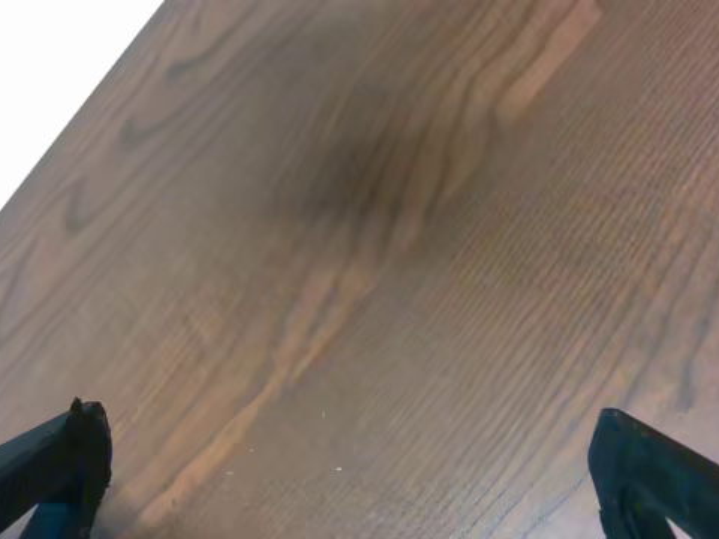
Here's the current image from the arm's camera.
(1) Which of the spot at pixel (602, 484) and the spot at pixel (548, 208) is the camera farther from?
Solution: spot at pixel (548, 208)
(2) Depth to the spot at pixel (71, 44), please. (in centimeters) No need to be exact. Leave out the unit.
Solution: 42
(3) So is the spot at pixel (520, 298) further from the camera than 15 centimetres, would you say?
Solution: Yes.
